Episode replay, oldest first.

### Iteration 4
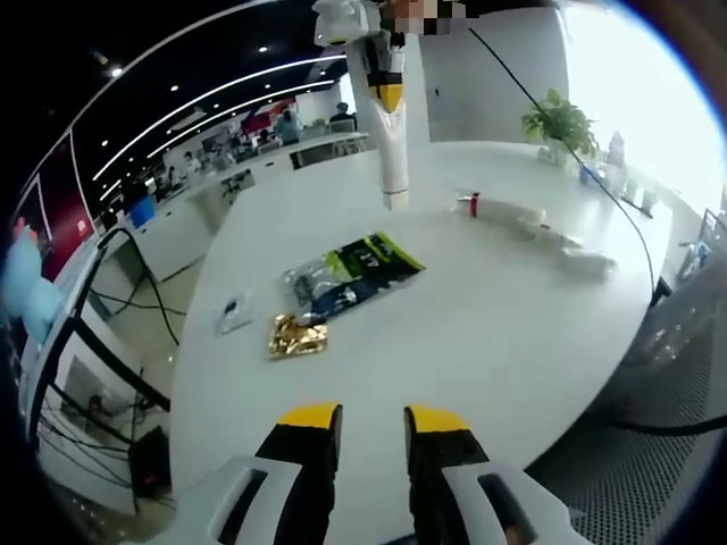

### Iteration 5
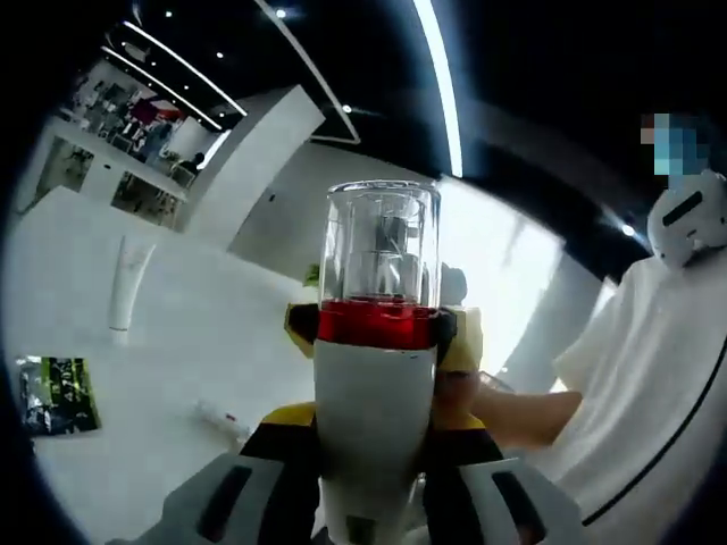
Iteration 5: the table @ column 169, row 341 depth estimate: 32.7 cm.
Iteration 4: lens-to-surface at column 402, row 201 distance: 36.7 cm.

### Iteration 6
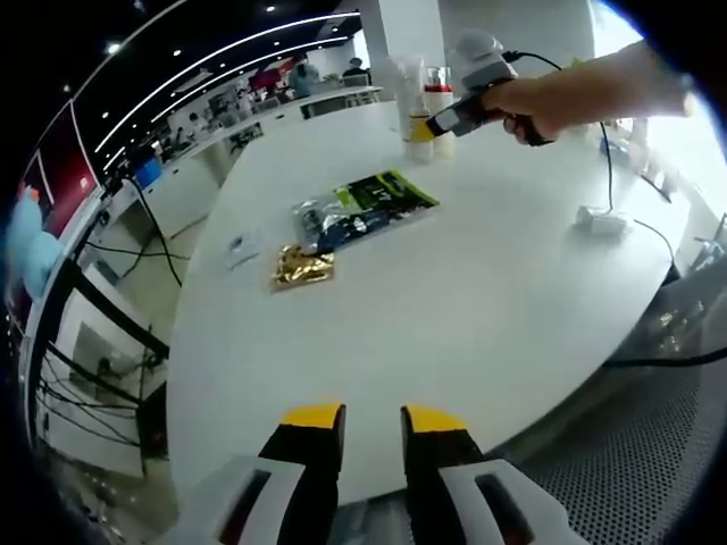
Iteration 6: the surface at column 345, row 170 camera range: 35.0 cm.
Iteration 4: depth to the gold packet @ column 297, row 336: 23.4 cm.
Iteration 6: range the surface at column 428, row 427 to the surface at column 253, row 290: 20.7 cm.
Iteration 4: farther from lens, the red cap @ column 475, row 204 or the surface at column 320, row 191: The surface at column 320, row 191.
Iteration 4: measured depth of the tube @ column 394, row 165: 32.3 cm.
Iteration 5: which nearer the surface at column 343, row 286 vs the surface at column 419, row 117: The surface at column 343, row 286.
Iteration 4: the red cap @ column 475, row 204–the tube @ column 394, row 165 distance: 14.7 cm.
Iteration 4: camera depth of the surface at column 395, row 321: 23.4 cm.
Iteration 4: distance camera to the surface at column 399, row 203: 36.8 cm.
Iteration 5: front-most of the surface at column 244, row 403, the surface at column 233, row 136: The surface at column 244, row 403.
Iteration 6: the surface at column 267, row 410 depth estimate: 14.9 cm.
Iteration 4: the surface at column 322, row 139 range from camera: 239.5 cm.
